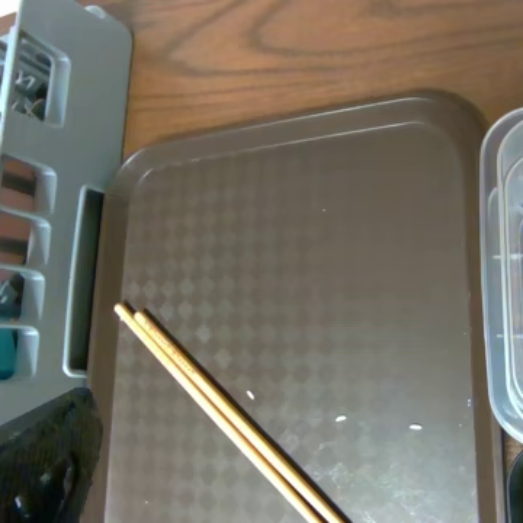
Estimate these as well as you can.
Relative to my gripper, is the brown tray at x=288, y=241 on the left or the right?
Left.
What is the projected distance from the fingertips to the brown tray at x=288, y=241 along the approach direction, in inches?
~9.3 inches.
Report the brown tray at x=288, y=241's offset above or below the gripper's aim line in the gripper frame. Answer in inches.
Down 2.2 inches.
